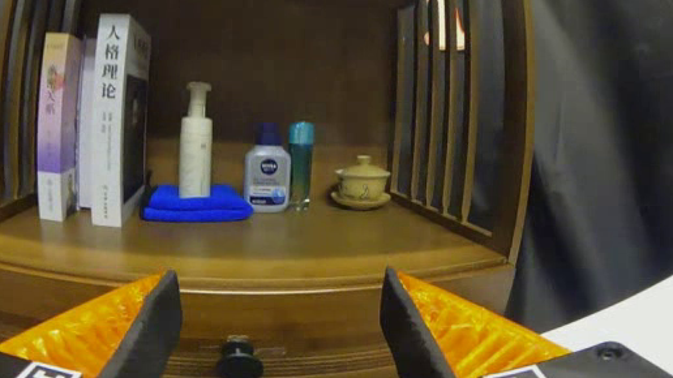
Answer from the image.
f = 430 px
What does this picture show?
It shows a gripper with orange and black fingers in front of a wooden shelf with books, bottles and a small lidded cup.
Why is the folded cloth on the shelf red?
It isn't red; it's blue.
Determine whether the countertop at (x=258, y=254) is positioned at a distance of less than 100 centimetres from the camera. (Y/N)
Y.
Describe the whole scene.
A brown wooden cabinet shelf holds some upright books on the left, a white pump bottle on a folded blue cloth, a Nivea bottle, a teal-topped container and a small lidded cup on a saucer. Two orange and black gripper fingers reach in from the bottom, and a dark curtain hangs on the right. Below the shelf there is a dark round knob.
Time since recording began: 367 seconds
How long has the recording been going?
It has been going for 367 seconds.
